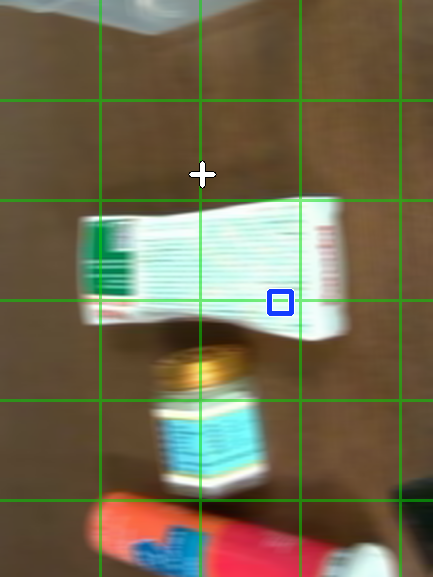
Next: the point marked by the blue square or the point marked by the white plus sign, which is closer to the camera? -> The point marked by the blue square is the nearer one.
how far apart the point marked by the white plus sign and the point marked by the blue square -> I'd say 8.1 cm.
